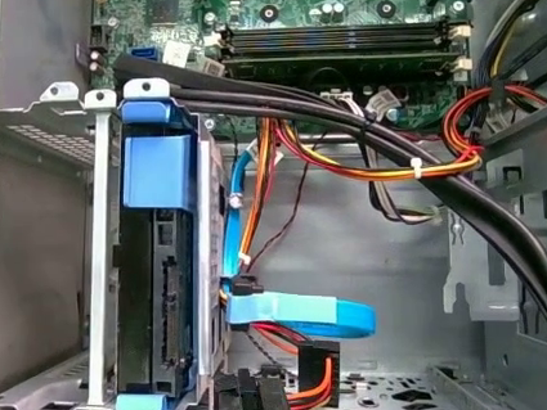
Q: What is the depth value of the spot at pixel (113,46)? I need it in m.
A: The depth is 0.331 m.
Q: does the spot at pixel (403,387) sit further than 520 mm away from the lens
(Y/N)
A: N.
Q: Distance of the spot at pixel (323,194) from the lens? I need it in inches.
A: That's 13.4 in.
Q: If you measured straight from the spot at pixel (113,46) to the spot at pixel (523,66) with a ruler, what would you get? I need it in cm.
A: About 26.4 cm apart.
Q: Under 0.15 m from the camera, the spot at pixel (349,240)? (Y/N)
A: N.
